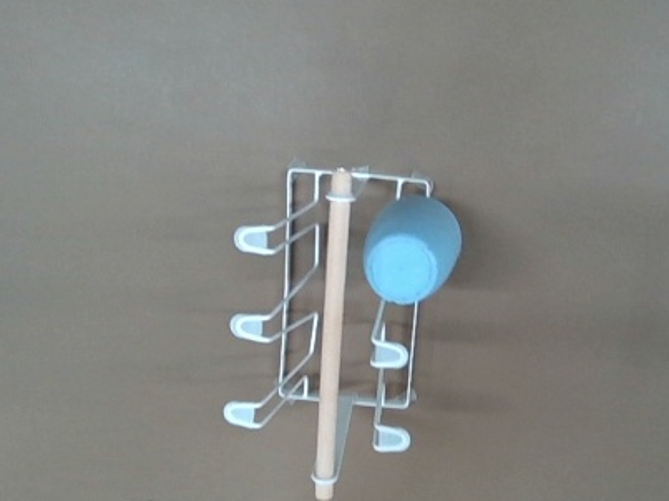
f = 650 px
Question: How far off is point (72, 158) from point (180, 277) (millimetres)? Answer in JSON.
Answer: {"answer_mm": 150}

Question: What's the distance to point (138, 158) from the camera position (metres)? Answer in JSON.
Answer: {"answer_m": 0.634}

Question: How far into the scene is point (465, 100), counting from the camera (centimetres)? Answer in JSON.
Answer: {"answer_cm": 58.7}

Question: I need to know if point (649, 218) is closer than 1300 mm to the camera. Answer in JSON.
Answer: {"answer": true}

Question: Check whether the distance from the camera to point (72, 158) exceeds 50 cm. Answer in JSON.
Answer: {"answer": true}

